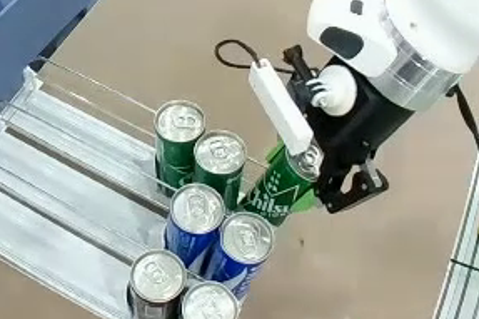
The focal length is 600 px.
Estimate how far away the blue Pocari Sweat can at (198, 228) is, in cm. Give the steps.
True span ≈ 4.8 cm
Endpoints: (167, 219), (217, 234)
Span in the image = √((217 − 167)² + (234 − 219)²) = 52 px
Depth = focal length × true span ÷ span in the image = 600 × 4.8 ÷ 52 = 55.4 cm
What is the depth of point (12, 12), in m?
0.48
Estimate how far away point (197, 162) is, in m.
0.59
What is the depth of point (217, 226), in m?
0.55
